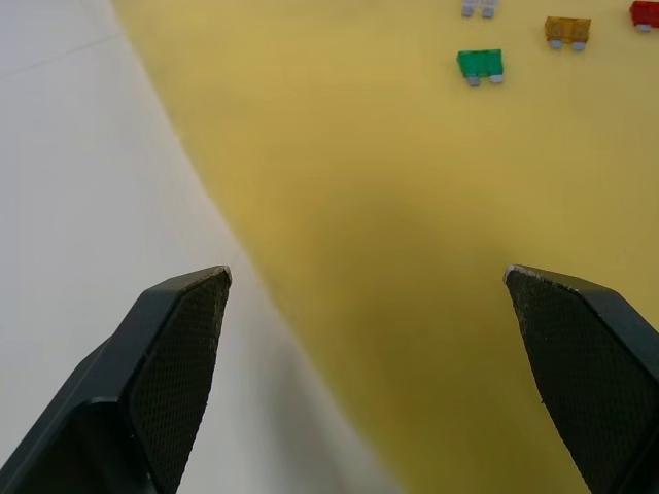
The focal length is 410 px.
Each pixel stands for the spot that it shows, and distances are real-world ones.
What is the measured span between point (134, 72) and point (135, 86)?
0.043ft

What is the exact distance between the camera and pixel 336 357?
122mm

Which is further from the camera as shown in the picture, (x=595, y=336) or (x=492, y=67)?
(x=492, y=67)

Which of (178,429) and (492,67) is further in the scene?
(492,67)

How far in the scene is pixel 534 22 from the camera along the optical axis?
19.7 centimetres

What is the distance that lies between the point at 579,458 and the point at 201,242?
0.132 meters

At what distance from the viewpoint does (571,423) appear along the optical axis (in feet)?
0.237

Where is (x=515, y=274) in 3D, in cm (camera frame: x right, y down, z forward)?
(4.7, 0.8, 9.8)

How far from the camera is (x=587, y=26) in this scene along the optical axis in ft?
0.604

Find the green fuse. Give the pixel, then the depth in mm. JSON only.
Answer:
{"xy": [480, 64], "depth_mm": 179}

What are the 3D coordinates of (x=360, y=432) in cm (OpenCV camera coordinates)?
(1.1, 5.3, 11.1)

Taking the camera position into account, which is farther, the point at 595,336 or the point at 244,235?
the point at 244,235

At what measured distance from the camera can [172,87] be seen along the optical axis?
0.208 meters

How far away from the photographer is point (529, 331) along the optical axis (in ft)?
0.295

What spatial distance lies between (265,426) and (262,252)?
0.059 metres

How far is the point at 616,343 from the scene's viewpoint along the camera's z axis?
6.2 centimetres

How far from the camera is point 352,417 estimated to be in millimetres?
114

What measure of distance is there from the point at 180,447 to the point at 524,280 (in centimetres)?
8.1
